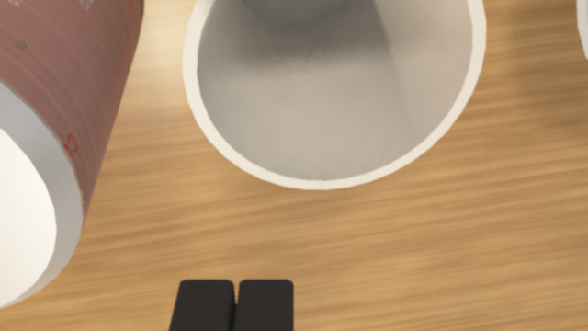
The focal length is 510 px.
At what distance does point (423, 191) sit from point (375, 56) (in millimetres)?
113

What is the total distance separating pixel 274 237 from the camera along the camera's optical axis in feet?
0.858

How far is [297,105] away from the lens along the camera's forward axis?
0.517 ft

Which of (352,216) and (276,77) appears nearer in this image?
(276,77)

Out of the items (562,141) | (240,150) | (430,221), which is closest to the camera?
(240,150)

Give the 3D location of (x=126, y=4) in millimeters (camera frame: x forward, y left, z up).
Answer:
(156, 52, 50)

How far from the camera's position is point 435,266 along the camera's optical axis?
29.1 cm

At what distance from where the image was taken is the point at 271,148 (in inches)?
5.44

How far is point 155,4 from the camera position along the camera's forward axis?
7.20 inches

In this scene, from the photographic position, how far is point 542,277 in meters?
0.310

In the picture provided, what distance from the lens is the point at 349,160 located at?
140 mm

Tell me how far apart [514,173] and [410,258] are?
0.073m

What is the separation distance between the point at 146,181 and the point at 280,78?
0.097 metres

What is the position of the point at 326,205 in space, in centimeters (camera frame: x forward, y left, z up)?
(25.2, -1.6, -2.0)

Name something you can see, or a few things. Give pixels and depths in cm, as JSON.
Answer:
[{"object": "cup", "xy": [330, 83], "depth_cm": 16.5}]

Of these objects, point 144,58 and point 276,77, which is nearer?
point 276,77

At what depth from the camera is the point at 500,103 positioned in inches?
8.97

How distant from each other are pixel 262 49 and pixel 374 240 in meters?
0.138
